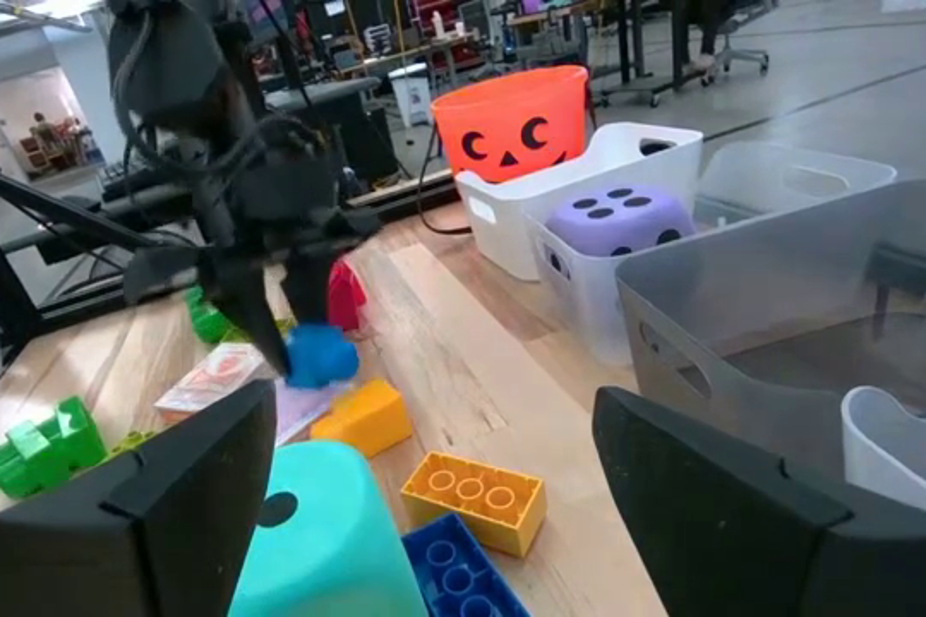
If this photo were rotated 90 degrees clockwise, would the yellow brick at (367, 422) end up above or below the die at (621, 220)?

above

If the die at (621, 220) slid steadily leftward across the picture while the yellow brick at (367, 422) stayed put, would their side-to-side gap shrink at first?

yes

